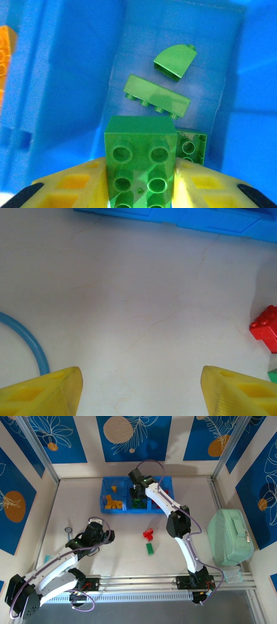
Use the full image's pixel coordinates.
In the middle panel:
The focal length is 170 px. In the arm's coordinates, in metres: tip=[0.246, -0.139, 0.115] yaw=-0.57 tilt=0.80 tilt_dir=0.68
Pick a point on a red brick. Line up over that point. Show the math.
Red brick: at (265, 327)
Spot straight below the gripper: (113, 370)
Error right in the picture: about 0.201 m
Error up in the picture: about 0.051 m
Picture right, in the arm's axes = (cos(yaw), sin(yaw)) = (cos(-0.57), sin(-0.57)) = (0.842, -0.540)
Picture up, in the arm's axes = (-sin(yaw), cos(yaw)) = (0.540, 0.842)
Move = error right * picture right + error up * picture up = 0.201 * (0.842, -0.540) + 0.051 * (0.540, 0.842) = (0.197, -0.066) m
New position = tip + move = (0.246, -0.139) + (0.197, -0.066) = (0.443, -0.205) m
Length of the move = sqrt(0.197^2 + (-0.066)^2) = 0.208 m
Lined up to begin with (within 0.02 m)? 0.208 >= 0.02, so no
